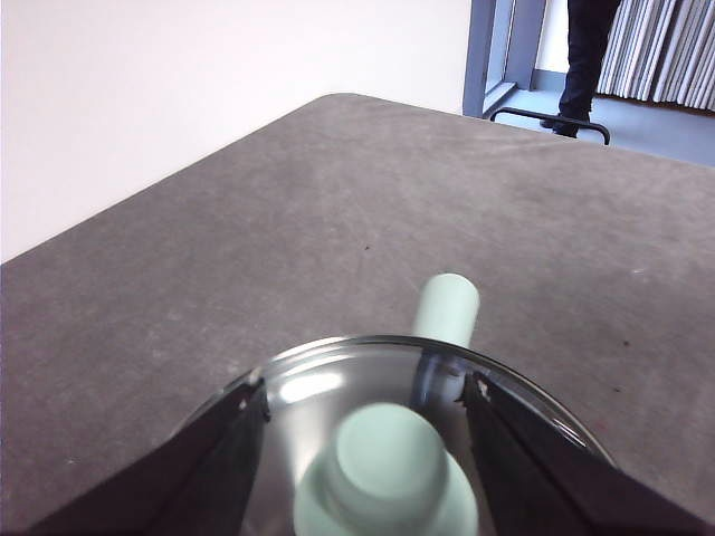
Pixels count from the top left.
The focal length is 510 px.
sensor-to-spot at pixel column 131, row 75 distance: 54.4 cm
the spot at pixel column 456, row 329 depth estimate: 26.4 cm
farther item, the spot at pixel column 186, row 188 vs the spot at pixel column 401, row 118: the spot at pixel column 401, row 118
